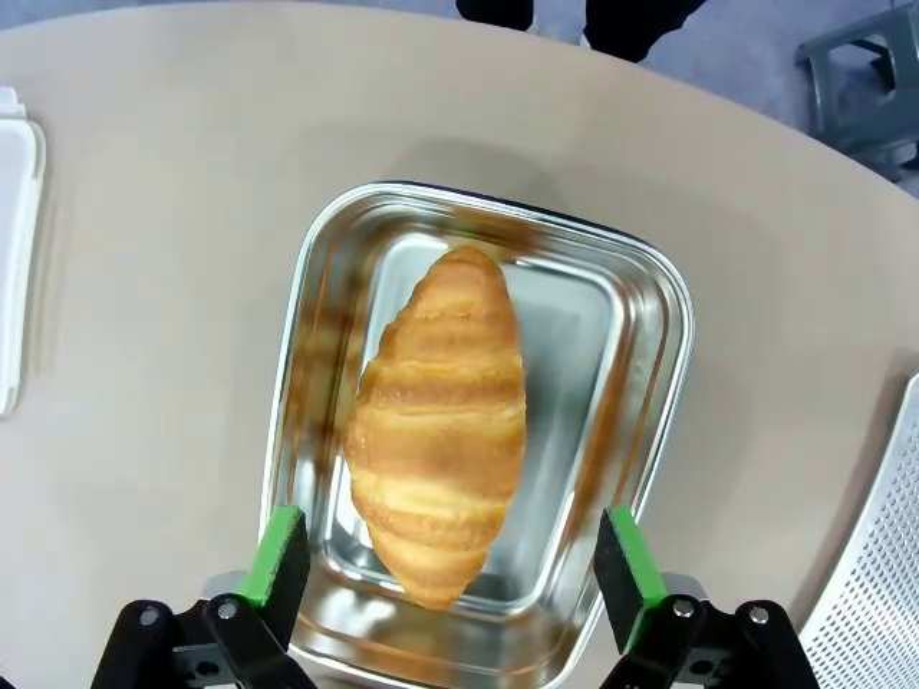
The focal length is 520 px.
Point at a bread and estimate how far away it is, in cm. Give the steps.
Pixel: (437, 431)
Edge pixels: (356, 393), (524, 451)
Size in pixels = √((524 - 356)² + (451 - 393)²) = 178 px
True size ≈ 6.5 cm
Depth = focal length · true size / size in pixels = 520 · 6.5 / 178 = 19.0 cm
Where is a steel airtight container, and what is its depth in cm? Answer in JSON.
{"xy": [655, 361], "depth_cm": 16.7}
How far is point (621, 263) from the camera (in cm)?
16.9
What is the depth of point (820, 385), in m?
0.202
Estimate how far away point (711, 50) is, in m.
0.953
